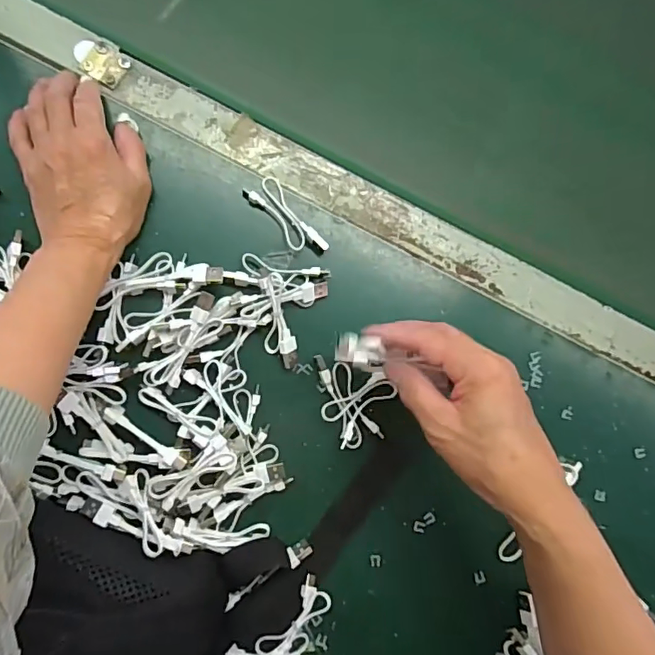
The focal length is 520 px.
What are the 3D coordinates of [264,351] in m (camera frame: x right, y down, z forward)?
(-0.050, 0.017, 0.399)

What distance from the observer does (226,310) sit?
0.383m

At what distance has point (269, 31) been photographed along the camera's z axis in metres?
0.667

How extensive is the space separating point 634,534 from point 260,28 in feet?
2.268

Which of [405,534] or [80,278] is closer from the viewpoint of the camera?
[80,278]

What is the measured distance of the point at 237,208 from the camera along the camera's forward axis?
0.407 meters

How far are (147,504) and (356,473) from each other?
15.5 cm

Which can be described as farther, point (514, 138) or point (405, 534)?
point (514, 138)

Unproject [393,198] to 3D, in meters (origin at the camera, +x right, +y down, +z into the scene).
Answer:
(0.055, -0.111, 0.438)

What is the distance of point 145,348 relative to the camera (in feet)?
1.221

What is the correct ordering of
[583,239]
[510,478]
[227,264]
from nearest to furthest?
[510,478] → [227,264] → [583,239]

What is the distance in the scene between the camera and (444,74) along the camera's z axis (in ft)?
2.114

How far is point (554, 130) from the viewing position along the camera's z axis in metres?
0.594

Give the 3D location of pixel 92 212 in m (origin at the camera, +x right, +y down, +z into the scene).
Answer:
(-0.165, -0.081, 0.348)

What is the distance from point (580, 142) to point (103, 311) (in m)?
0.526

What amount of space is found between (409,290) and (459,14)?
40.0 centimetres

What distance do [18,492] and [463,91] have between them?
63.0cm

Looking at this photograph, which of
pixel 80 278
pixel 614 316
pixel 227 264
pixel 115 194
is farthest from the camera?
pixel 614 316

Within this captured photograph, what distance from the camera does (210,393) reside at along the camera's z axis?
380 millimetres

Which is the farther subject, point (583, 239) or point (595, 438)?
point (583, 239)

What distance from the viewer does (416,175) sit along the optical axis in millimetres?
698

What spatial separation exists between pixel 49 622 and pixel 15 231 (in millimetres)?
261

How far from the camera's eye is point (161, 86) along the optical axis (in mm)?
411
